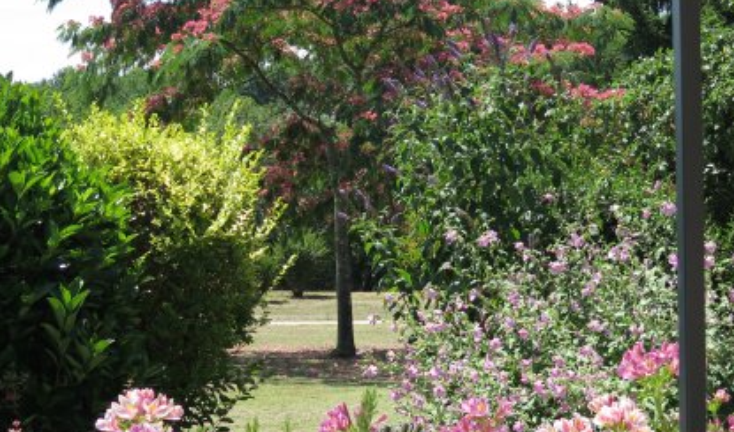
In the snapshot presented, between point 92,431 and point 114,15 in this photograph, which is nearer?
point 92,431

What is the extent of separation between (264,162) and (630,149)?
9.61 meters

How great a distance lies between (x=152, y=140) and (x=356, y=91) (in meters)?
9.29

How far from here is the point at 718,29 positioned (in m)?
9.33

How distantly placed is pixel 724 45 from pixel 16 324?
222 inches

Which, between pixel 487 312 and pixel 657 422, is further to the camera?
pixel 487 312

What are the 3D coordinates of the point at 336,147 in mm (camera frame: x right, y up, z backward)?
(-371, 843, -16112)

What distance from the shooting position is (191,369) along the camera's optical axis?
20.6 ft

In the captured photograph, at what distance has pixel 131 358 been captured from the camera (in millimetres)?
5373

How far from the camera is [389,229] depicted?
7565mm

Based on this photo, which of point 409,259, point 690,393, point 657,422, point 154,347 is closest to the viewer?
point 690,393

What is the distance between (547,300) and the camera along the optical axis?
19.7ft

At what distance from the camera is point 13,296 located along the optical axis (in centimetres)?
524

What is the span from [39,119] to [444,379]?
85.3 inches

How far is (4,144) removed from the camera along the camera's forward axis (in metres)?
5.40

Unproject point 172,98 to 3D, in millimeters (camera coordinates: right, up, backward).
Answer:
(-2342, 1415, -15755)

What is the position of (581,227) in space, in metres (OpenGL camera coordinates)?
(1.07, -0.06, -6.45)

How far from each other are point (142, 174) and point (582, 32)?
1015cm

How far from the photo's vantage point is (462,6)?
15.4 metres

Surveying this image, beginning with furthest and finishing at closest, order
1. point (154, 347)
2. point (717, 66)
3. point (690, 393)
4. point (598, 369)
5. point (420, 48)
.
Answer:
point (420, 48) > point (717, 66) > point (154, 347) > point (598, 369) > point (690, 393)

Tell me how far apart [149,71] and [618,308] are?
1136 centimetres

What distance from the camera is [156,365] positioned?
219 inches

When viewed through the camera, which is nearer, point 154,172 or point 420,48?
point 154,172
